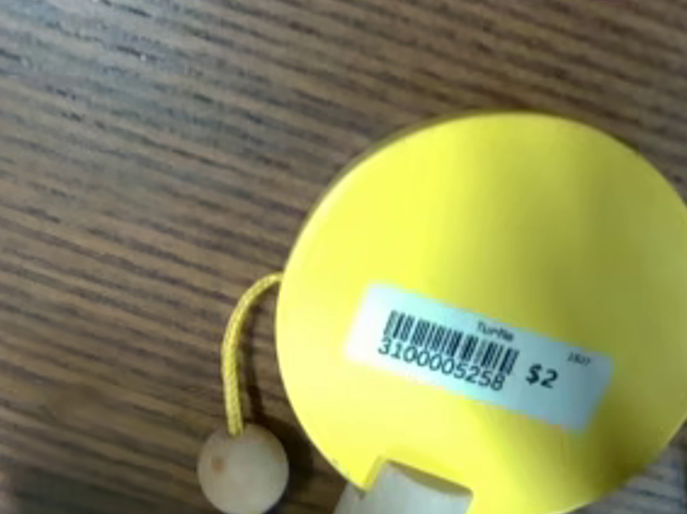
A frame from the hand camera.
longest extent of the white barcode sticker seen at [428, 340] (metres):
0.030
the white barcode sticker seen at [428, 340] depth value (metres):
0.090
